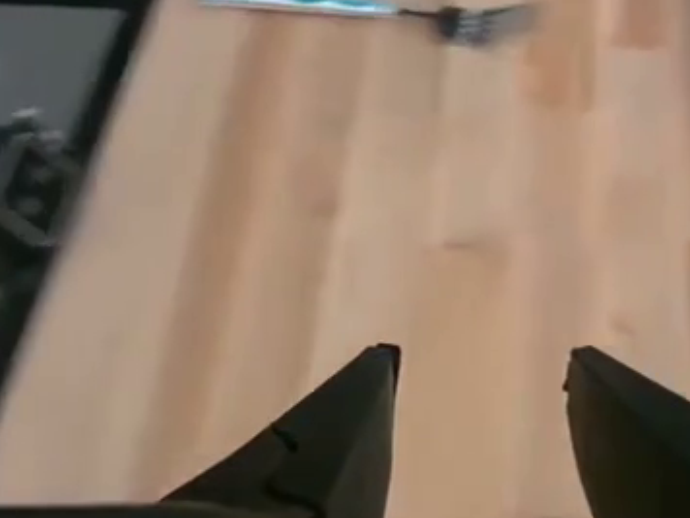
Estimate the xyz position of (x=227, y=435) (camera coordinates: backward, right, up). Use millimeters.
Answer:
(-289, -51, -79)

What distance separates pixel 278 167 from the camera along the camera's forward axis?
35.1 centimetres

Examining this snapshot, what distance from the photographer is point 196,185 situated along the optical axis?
0.354 meters

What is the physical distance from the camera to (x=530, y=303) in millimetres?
292

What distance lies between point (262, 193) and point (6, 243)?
0.121 m

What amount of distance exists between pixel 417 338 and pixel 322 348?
1.76 inches

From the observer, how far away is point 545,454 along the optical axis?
260mm

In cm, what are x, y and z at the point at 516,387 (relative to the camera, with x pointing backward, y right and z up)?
(-27.5, 7.7, -5.8)

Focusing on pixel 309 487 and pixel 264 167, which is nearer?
pixel 309 487

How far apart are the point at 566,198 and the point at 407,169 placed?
0.279 ft

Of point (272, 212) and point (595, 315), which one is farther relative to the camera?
point (272, 212)

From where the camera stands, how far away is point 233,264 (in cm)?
32.8

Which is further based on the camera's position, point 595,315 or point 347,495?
point 595,315

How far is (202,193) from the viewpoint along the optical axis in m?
0.351

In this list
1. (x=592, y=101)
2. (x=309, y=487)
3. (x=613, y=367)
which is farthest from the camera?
(x=592, y=101)

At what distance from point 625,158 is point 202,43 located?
25.9 cm

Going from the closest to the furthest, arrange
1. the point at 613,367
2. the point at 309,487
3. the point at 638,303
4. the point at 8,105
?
the point at 309,487, the point at 613,367, the point at 638,303, the point at 8,105

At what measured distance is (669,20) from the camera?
356 millimetres

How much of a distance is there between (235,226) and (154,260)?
0.044 meters

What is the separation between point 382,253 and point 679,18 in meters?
0.232

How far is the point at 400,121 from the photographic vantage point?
352 mm

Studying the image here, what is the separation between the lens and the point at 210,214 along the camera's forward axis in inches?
13.55

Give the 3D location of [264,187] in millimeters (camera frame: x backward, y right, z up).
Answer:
(-346, -41, 38)
